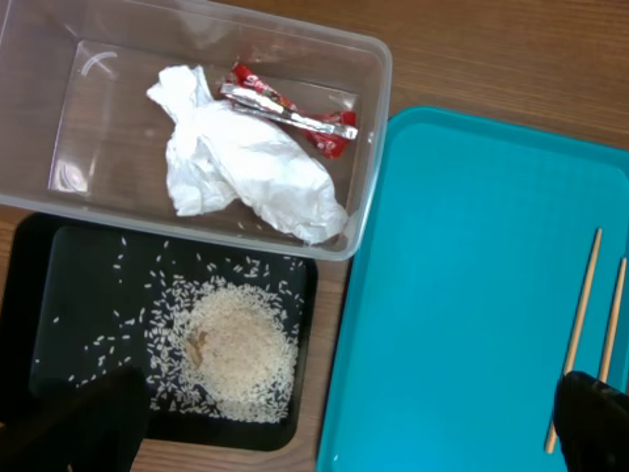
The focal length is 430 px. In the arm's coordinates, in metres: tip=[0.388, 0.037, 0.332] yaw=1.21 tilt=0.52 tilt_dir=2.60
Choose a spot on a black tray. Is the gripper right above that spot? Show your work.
Black tray: pixel (80, 296)
Spot straight below the gripper: (318, 289)
Gap right in the image: about -0.228 m
Gap up in the image: about -0.009 m
Image right, in the arm's axes = (cos(yaw), sin(yaw)) = (cos(1.21), sin(1.21)) = (0.353, 0.936)
Image up, in the arm's axes = (-sin(yaw), cos(yaw)) = (-0.936, 0.353)
Move = gap right * image right + gap up * image up = -0.228 * (0.353, 0.936) + (-0.009) * (-0.936, 0.353) = (-0.072, -0.217) m
Goal = tip + move = (0.388, 0.037) + (-0.072, -0.217) = (0.316, -0.180) m
Distance to move = sqrt((-0.072)^2 + (-0.217)^2) = 0.229 m
Lined up (within 0.02 m)? 0.229 >= 0.02, so no
